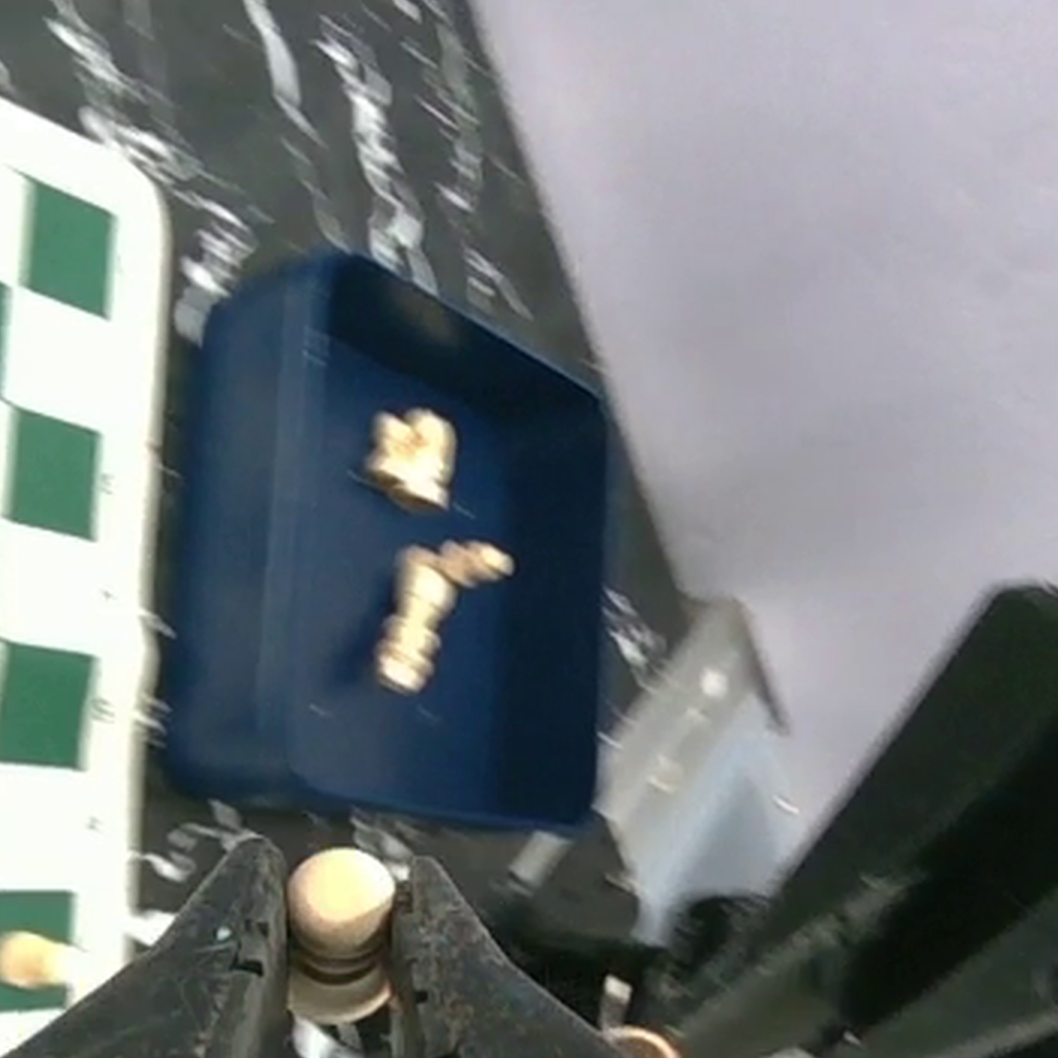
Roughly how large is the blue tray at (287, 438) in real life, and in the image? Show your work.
Actual size: about 19.4 cm
Edges: (370, 809), (417, 289)
Apparent size = sqrt((417 - 370)^2 + (809 - 289)^2) = 522 px
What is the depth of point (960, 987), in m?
0.209
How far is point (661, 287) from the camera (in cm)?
64.9
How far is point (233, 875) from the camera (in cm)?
13.2
